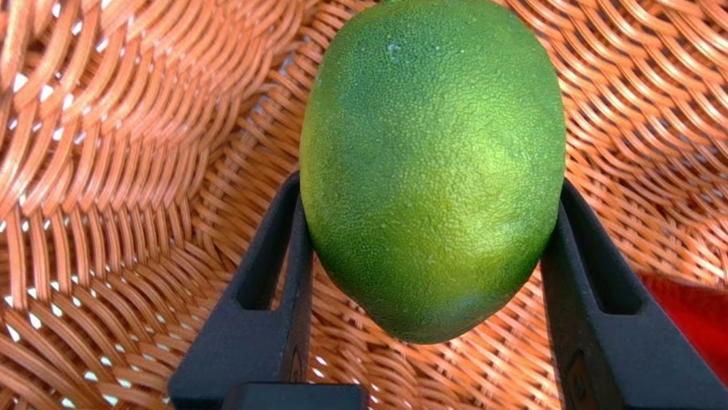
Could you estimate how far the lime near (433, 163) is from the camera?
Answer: 8.2 centimeters
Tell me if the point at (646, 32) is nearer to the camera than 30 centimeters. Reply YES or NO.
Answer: YES
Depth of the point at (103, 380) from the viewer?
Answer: 10.8 centimeters
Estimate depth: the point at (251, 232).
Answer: 16.6 centimeters
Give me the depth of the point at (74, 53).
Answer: 9.5 centimeters
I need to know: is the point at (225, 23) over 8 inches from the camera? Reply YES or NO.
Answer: NO
